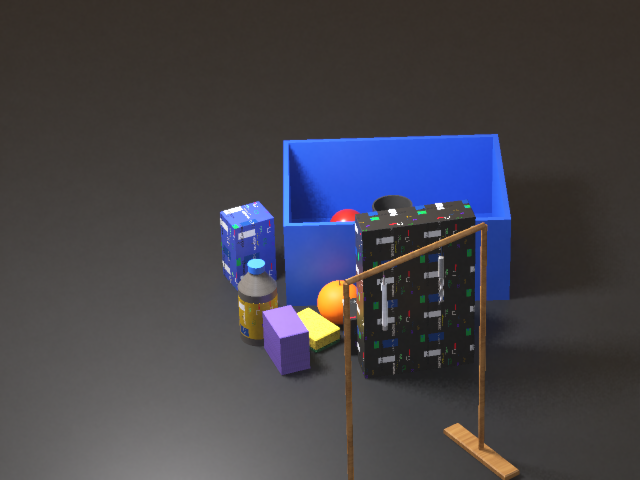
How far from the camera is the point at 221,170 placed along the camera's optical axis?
15.152ft

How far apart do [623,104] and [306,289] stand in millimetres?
957

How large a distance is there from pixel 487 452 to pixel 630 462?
232 millimetres

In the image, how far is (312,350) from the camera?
13.417 ft

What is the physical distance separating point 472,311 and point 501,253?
20.3 centimetres

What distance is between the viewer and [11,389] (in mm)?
4020

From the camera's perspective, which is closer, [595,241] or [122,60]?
[595,241]

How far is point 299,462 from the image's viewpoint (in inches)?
150.73

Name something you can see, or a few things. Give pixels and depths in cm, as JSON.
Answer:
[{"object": "block", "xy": [286, 340], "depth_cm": 399.8}, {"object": "sponge", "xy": [319, 330], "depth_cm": 409.4}]

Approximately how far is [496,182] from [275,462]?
0.78m

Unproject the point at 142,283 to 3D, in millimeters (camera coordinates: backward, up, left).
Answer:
(-4286, -79, 324)

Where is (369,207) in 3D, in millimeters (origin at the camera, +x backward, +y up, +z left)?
(-4443, 62, -94)

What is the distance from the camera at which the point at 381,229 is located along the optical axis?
152.11 inches

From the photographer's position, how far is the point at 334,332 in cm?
409.3

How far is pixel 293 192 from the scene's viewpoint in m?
4.42

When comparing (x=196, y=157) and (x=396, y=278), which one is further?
(x=196, y=157)

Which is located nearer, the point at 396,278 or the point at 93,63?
the point at 396,278

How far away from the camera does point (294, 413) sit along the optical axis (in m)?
3.94
